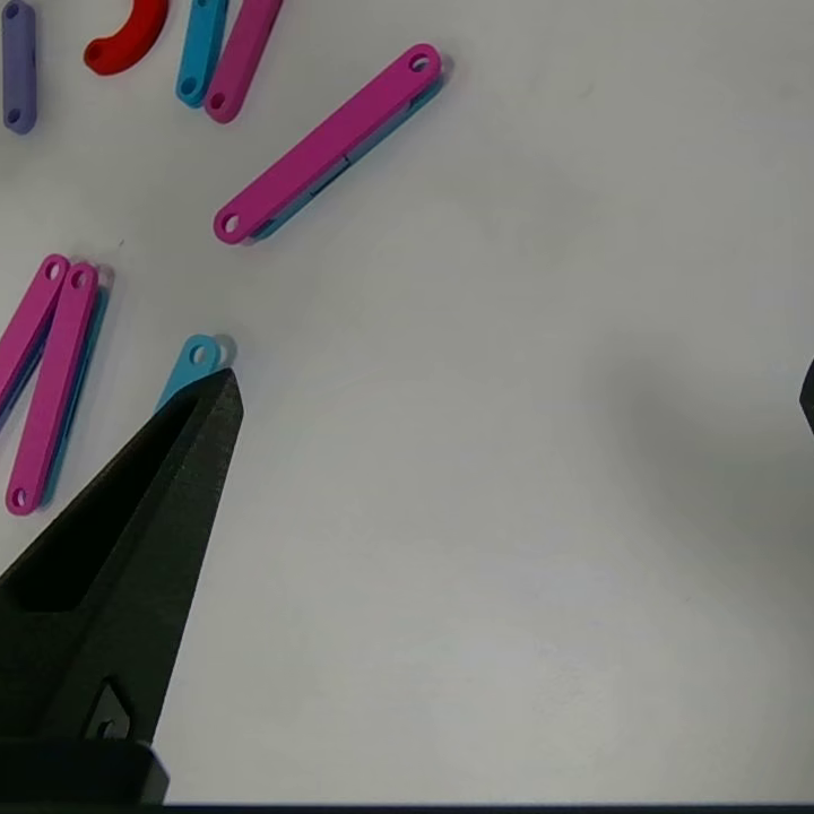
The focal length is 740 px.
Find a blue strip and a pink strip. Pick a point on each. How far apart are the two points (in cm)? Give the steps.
Blue strip: pixel (201, 37), depth ~ 37.7 cm
Pink strip: pixel (382, 100), depth ~ 32.4 cm
Difference in the image plane ~ 11.4 cm
Depth difference = 37.7 - 32.4 = 5.3 cm
Straight-line distance = sqrt(difference in the image plane**2 + depth difference**2) = sqrt(11.4**2 + 5.3**2) = 12.6 cm
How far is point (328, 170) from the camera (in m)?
0.33
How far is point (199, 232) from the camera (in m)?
0.36
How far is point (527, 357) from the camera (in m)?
0.30
